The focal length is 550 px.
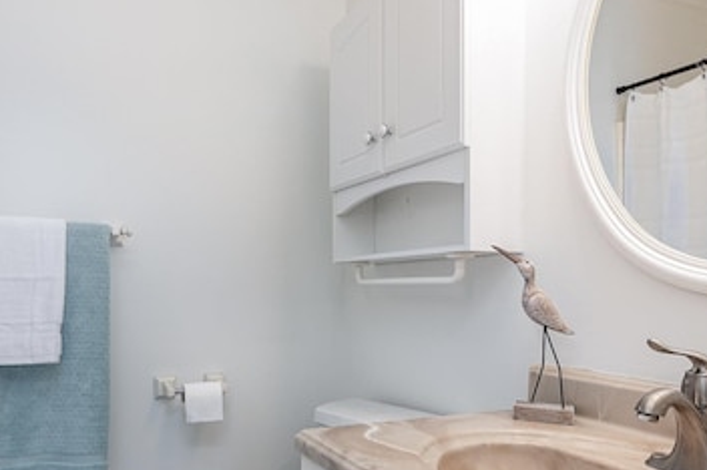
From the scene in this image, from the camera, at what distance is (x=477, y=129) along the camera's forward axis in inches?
49.5

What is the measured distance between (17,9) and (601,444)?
1780mm

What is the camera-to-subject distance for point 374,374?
1.75 metres

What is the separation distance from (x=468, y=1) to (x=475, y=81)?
166mm

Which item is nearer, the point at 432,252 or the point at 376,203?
the point at 432,252

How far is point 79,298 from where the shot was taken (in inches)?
56.4

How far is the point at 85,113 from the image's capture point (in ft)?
5.18

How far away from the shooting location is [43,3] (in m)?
1.57

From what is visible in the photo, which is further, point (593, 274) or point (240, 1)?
point (240, 1)

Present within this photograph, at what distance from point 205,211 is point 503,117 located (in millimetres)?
926

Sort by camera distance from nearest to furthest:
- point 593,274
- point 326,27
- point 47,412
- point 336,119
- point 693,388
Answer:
point 693,388
point 593,274
point 47,412
point 336,119
point 326,27

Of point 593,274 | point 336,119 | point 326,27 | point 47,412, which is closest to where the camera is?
point 593,274

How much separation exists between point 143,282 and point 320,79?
93cm

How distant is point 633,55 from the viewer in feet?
3.69

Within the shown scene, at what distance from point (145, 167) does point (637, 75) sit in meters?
1.27

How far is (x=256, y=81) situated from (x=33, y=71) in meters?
0.67

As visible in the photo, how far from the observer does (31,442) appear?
133 cm

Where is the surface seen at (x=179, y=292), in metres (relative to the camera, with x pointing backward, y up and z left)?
(-1.65, -0.18, 0.55)

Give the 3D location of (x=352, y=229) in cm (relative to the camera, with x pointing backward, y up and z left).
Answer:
(-175, 1, 1)

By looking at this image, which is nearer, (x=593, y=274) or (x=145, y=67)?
(x=593, y=274)

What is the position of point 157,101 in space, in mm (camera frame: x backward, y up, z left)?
(-1693, 405, 615)

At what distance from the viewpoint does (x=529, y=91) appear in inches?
51.6

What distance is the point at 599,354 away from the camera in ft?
3.59
